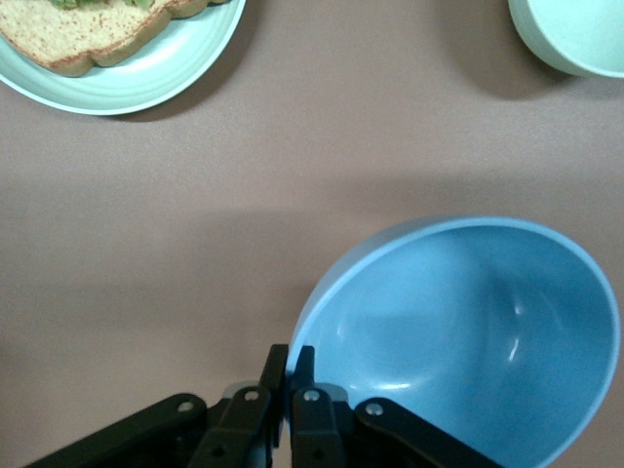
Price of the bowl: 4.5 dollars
Give me the direct distance from the blue bowl seen at [469, 331] to pixel [140, 192].

0.238 meters

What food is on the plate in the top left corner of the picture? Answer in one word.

Bread

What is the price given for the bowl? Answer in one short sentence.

The bowl's price is 4.5 dollars.

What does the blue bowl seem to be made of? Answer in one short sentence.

It seems to be made of smooth, shiny plastic.

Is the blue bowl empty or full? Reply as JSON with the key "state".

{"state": "empty"}

